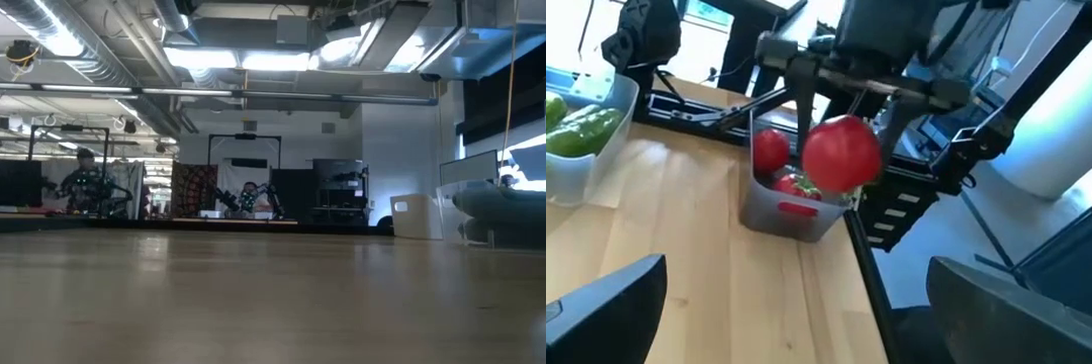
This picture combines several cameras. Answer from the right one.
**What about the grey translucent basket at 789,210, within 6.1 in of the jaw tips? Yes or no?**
no

